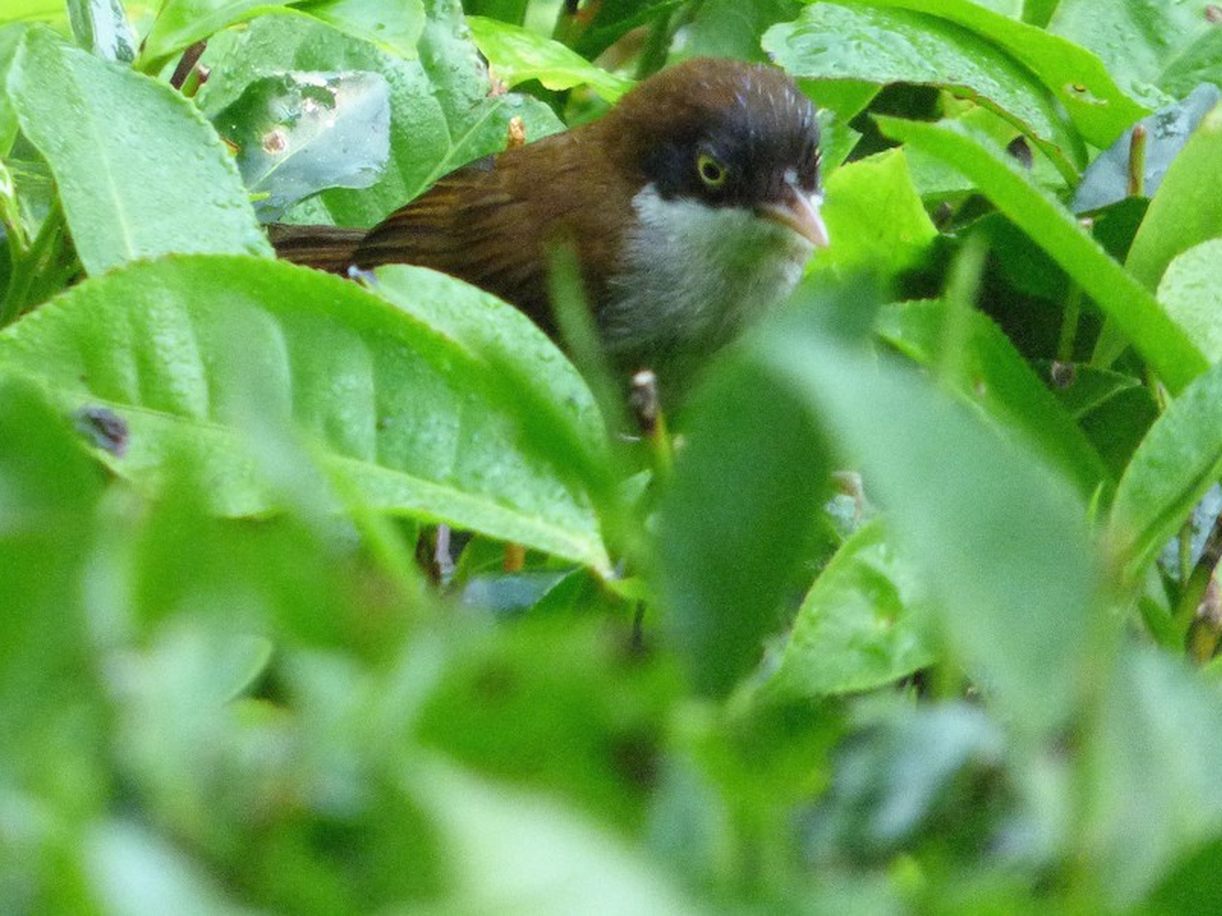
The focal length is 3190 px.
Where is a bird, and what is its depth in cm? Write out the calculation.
Location: (626, 216)
Opposite edges: (280, 256), (817, 184)
Size in pixels = √((817 - 280)² + (256 - 184)²) = 542 px
True size ≈ 7.5 cm
Distance = focal length × true size / size in pixels = 3190 × 7.5 / 542 = 44.1 cm
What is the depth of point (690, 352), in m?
0.44
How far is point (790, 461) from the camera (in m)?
0.24
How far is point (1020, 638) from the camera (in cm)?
22.3
